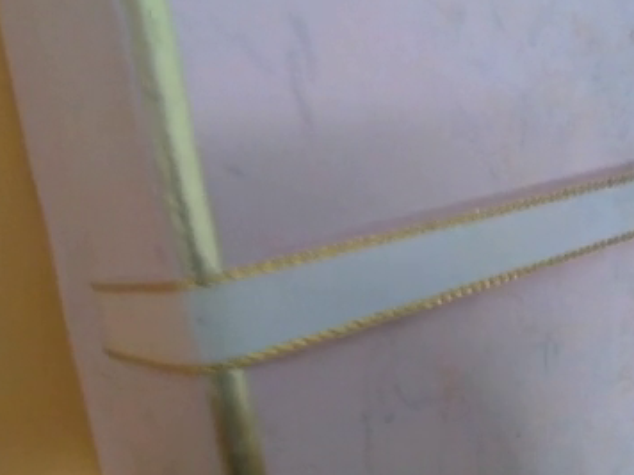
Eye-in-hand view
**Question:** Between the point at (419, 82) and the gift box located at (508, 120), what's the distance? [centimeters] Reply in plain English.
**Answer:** The distance is about 1.6 centimeters.

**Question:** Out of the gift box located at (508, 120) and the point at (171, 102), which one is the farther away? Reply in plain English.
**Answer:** It's the gift box located at (508, 120).

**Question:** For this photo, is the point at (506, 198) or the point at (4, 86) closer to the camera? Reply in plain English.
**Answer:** It's the point at (506, 198).

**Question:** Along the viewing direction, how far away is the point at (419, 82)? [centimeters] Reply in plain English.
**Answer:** Depth: 8.7 centimeters.

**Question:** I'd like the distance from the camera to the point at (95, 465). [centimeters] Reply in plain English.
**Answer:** Approximately 13.1 centimeters.

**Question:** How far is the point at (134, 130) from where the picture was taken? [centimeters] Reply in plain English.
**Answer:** Its depth is about 7.3 centimeters.

